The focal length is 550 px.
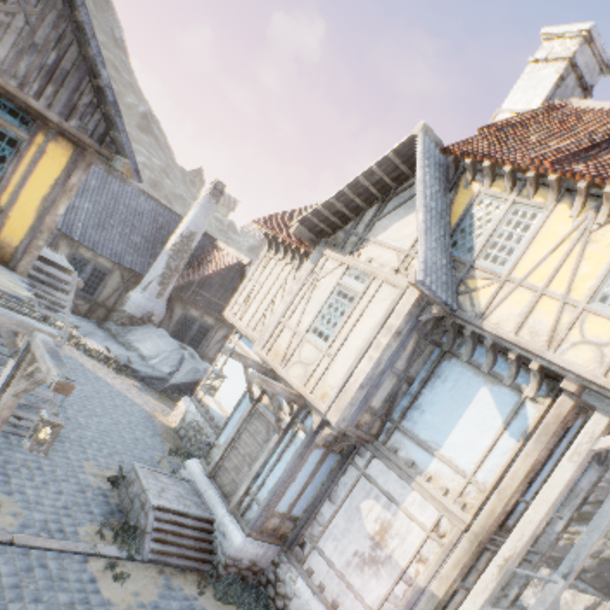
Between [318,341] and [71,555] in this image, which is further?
[318,341]

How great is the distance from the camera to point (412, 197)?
12267 millimetres

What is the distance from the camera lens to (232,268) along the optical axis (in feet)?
85.0

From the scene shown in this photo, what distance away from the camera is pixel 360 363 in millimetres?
10640

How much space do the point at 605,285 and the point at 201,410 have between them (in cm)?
1256

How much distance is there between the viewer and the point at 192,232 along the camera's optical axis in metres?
24.0

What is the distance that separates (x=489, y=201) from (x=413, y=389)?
3989 millimetres

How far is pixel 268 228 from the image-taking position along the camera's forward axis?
1757 centimetres

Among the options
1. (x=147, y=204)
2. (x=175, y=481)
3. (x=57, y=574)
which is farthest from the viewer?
(x=147, y=204)

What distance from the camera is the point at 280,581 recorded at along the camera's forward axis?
1068 centimetres

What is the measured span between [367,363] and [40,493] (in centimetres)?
656

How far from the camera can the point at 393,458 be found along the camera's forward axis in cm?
1041

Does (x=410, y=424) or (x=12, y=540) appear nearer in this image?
(x=12, y=540)

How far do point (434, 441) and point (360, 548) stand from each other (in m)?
2.51

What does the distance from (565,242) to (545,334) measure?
5.60ft

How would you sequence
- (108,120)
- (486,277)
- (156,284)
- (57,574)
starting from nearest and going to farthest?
(57,574)
(486,277)
(108,120)
(156,284)

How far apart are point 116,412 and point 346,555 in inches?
356

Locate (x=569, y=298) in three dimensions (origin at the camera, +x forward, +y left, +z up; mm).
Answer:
(8881, -4335, 87)

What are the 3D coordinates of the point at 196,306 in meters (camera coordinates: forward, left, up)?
(25.68, 4.89, -0.22)

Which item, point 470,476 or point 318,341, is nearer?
point 470,476

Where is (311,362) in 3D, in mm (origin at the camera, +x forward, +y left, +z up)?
(11761, -165, -1263)

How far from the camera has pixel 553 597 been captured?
9631 mm

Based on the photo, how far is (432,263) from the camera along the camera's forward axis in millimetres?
10169
